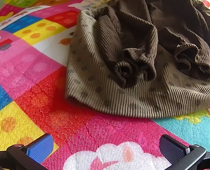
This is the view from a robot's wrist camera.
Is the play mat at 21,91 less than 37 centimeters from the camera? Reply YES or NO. YES
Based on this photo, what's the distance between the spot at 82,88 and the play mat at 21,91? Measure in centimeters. Somewhere around 9.7 centimeters.
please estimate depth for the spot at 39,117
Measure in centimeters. About 20.7 centimeters from the camera.
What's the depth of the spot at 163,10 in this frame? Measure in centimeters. The camera is 38.1 centimeters from the spot at 163,10.
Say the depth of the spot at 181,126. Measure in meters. The spot at 181,126 sits about 0.197 meters away.
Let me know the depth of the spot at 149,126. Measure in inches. About 7.8 inches.
